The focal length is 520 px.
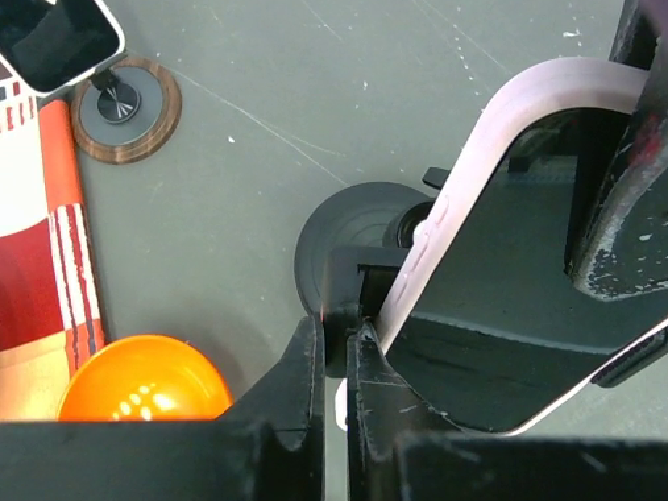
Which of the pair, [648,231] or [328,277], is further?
[328,277]

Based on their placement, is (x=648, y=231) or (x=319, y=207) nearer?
(x=648, y=231)

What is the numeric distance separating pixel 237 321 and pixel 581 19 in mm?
348

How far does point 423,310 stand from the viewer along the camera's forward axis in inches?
5.08

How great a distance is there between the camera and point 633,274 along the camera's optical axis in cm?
10.6

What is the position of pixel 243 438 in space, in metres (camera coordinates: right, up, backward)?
(-0.006, -0.013, -0.035)

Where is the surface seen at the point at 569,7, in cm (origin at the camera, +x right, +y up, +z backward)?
(18.4, 18.9, -40.3)

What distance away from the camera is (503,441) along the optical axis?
34 millimetres

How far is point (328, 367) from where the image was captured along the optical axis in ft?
0.348

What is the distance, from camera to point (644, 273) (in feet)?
0.345

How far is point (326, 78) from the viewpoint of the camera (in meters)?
0.413

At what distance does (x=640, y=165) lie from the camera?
76 millimetres

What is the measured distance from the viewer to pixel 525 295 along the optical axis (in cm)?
12.3

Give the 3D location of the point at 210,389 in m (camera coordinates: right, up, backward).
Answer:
(-0.077, -0.086, -0.317)

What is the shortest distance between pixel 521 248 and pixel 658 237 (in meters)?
0.025

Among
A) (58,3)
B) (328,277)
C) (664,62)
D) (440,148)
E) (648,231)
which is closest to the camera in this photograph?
(664,62)

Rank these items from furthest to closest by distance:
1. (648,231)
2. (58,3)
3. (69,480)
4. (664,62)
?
(58,3) > (648,231) > (664,62) > (69,480)

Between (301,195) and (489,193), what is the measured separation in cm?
30.0

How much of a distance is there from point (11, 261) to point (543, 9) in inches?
18.12

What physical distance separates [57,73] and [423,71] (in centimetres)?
26.2

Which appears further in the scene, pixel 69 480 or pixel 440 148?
pixel 440 148

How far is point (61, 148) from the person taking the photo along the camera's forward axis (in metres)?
0.409

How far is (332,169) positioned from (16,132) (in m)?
0.271
